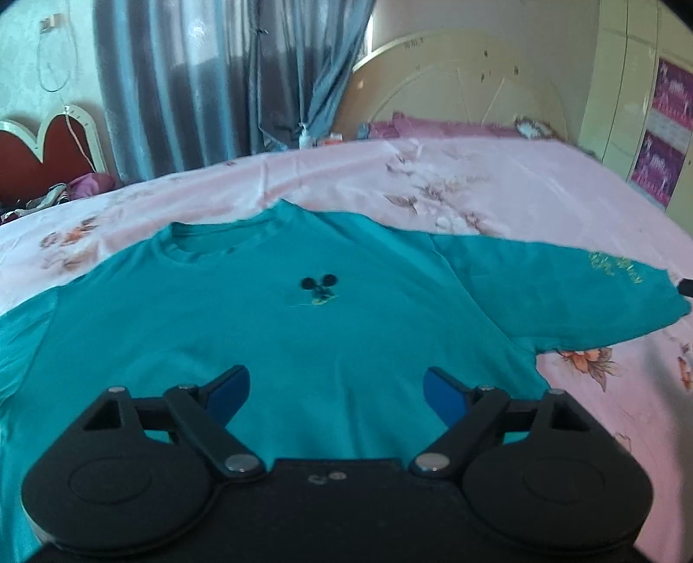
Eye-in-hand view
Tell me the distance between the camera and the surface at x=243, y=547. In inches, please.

Approximately 1.5 in

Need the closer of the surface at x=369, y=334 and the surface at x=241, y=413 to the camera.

The surface at x=241, y=413

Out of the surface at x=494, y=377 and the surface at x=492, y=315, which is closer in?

The surface at x=494, y=377

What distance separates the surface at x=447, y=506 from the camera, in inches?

Approximately 1.9 in

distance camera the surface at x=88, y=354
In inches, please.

Approximately 9.5 in

